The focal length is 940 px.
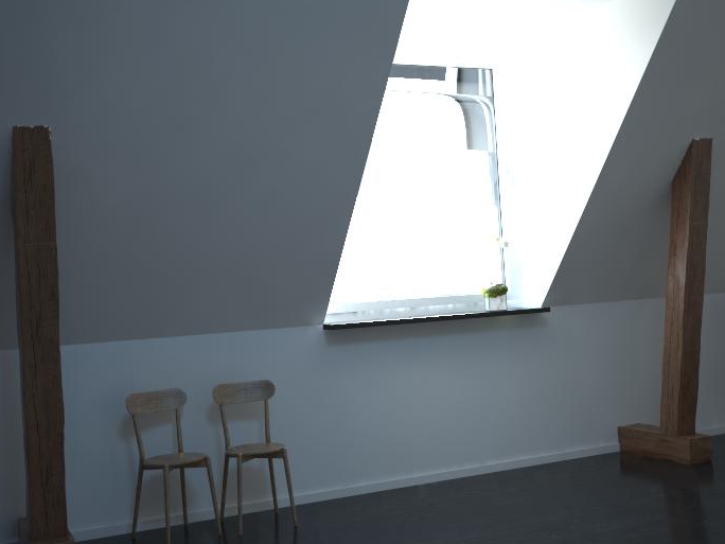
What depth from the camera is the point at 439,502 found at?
487cm

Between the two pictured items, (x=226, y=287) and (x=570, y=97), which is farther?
(x=570, y=97)

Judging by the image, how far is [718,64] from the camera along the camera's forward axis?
4.97 m

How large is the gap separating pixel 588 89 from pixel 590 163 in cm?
41

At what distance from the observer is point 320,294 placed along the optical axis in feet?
16.3

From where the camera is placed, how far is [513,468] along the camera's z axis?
5.60 meters

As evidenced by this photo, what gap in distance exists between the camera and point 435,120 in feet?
37.7

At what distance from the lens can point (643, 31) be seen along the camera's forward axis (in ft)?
15.8

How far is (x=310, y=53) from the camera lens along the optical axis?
13.3ft

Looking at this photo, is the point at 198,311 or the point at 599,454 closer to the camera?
the point at 198,311

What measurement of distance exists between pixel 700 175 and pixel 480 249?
16.9 metres

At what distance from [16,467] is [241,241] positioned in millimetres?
1502

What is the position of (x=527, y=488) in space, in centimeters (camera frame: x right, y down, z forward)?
(89, 117, 506)

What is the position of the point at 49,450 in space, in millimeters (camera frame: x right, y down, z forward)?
(-1321, 752, 3982)

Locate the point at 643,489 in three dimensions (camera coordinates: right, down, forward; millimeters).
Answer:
(1467, 1133, 4857)

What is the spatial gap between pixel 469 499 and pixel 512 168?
6.93ft

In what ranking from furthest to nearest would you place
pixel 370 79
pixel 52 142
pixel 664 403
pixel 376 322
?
pixel 664 403, pixel 376 322, pixel 370 79, pixel 52 142

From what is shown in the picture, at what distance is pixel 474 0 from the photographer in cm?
487

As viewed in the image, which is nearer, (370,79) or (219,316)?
(370,79)

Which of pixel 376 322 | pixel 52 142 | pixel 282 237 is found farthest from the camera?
pixel 376 322

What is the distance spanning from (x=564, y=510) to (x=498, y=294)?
1469mm

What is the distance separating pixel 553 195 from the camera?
18.2 ft

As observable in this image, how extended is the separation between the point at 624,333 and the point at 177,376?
289cm
